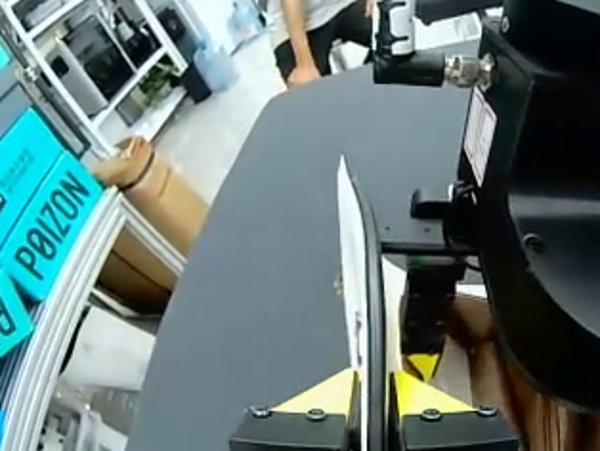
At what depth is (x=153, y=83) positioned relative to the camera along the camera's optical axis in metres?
3.569

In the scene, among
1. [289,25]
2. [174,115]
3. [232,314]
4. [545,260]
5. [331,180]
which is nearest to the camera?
[545,260]

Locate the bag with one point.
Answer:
[551, 444]

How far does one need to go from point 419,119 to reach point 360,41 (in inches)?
41.13

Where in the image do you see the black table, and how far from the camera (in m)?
(243, 329), 0.427 m

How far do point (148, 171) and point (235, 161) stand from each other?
0.469m

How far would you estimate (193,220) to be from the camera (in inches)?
45.68

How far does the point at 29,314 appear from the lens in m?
0.752

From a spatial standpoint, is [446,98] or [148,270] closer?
[446,98]

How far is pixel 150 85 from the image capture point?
3561 millimetres

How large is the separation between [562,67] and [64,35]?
11.300ft

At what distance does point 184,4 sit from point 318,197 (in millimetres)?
3918

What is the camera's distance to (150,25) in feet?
10.629

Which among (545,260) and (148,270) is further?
(148,270)

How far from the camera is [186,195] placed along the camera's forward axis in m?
1.147

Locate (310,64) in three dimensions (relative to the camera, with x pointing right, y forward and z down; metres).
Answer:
(0.022, 1.326, -0.557)

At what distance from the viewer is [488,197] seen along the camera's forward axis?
0.111m

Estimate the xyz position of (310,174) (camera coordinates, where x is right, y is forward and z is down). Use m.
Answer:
(0.014, 0.552, -0.069)

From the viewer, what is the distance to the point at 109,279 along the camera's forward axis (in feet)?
4.894
